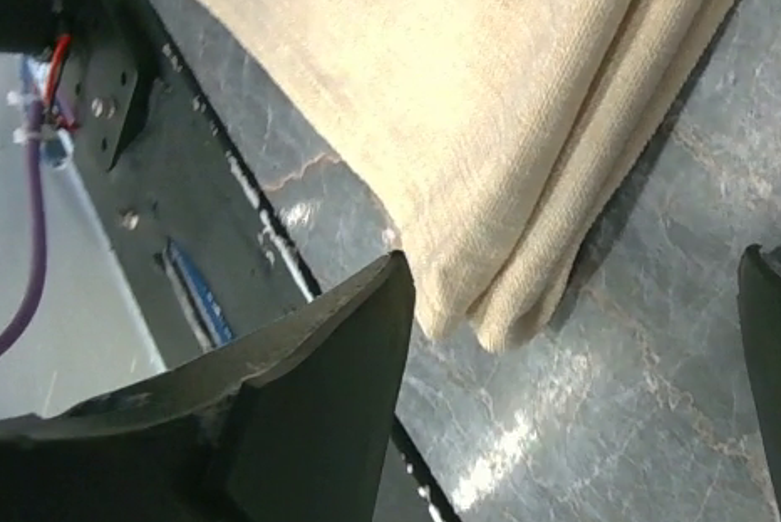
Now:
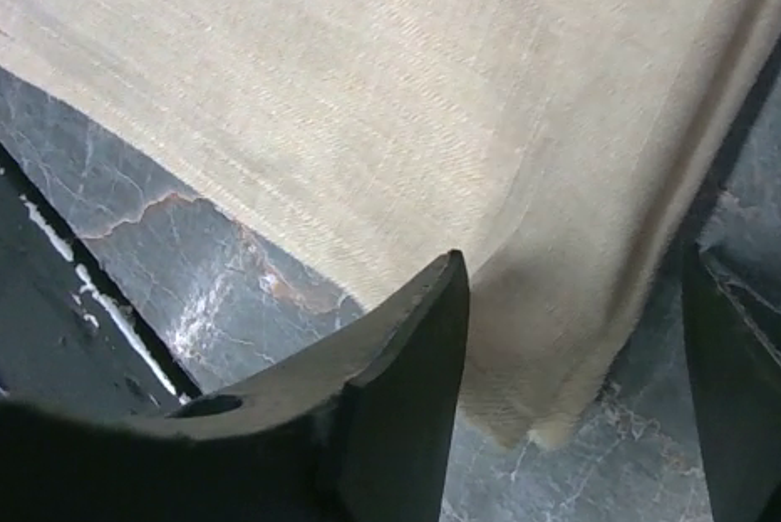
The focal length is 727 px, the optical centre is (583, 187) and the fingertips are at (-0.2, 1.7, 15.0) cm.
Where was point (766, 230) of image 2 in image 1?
out of view
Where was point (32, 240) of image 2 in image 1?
[233, 189]
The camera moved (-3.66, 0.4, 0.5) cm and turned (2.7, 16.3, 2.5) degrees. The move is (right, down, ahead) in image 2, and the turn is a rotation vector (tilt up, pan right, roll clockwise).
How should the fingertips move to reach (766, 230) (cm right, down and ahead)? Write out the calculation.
Same point in image 1: out of view, so can't triangulate
Depth by eye ≈ 14.8 cm
Right of the camera = (x - centre x) * depth / focal length = (766 - 583) * 14.8 / 727 = 3.7 cm
Down from the camera = (y - centre y) * depth / focal length = (230 - 187) * 14.8 / 727 = 0.9 cm
From the fingertips = (right, down, depth) - fingertips = (3.7, 0.9, 14.8) - (-0.2, 1.7, 15.0) = (3.9, -0.8, -0.2) cm
Would the fingertips close on that exact spot? maybe
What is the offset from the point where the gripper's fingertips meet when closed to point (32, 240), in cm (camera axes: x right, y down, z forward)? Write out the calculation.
Same point in image 1: (233, 189)
Lens distortion: small
Without the rotation = (233, 189) rotated by (-2.7, -16.3, -2.5) degrees = (-71, 251)
Parallax in x = -71 - 32 = -103 px
Pixels from centre = -71 - 583 = -654 px
Depth = (focal length * move right - pixels from centre * move ahead) / parallax = (727 * (-3.66) - (-654) * 0.5) / (-103) = (-2660.82 - (-327)) / (-103) = -2333.82 / (-103) = 22.7 cm
Right of the camera ≈ -17.4 cm
Down from the camera ≈ 1.7 cm
From the fingertips = (right, down, depth) - fingertips = (-17.4, 1.7, 22.7) - (-0.2, 1.7, 15.0) = (-17.2, 0.0, 7.7) cm
Would the fingertips close on that exact spot? no
